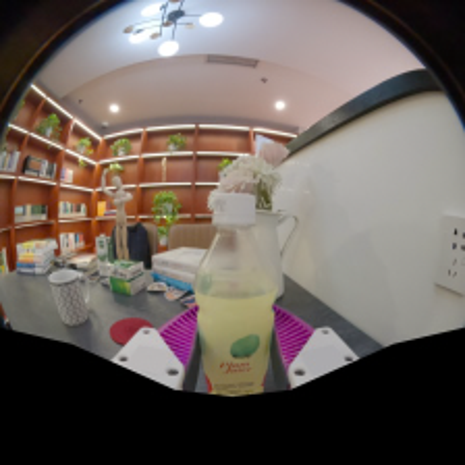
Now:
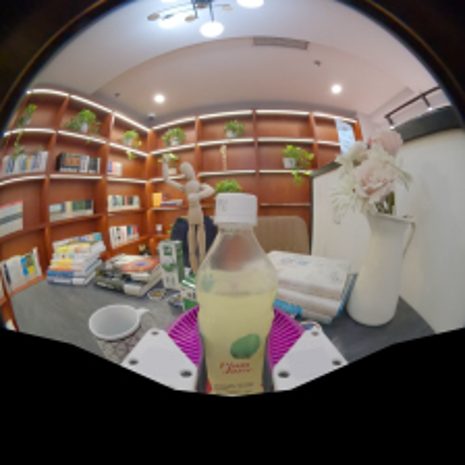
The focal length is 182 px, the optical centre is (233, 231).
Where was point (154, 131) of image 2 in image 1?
[105, 140]
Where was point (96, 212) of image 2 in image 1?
[49, 218]
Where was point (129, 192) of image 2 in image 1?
[78, 199]
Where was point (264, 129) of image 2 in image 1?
[205, 143]
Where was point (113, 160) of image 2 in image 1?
[66, 167]
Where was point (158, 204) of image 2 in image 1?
[102, 213]
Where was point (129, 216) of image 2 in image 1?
[76, 224]
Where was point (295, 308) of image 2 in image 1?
[188, 284]
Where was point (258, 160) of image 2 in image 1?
[195, 173]
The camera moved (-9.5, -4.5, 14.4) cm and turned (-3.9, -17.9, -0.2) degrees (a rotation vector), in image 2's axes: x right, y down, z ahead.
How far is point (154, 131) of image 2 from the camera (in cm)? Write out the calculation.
Match in image 1: (105, 140)
Lens distortion: too large to triangulate
Depth: about 237.1 cm
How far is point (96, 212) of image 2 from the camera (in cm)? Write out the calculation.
Match in image 1: (49, 218)
Lens distortion: too large to triangulate
Depth: about 167.3 cm
